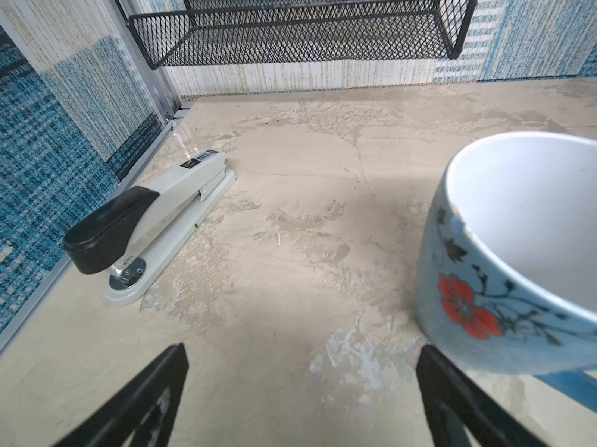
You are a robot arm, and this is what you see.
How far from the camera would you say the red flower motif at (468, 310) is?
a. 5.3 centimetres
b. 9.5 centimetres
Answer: b
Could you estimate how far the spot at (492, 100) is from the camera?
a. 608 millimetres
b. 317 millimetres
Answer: b
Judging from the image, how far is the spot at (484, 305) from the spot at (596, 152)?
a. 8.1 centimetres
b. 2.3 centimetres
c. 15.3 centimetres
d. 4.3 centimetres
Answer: a
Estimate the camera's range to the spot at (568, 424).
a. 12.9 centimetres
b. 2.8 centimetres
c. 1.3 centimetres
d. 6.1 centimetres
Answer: a
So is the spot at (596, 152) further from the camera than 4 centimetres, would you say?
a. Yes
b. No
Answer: a
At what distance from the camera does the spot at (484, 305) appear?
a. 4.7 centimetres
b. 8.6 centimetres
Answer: b
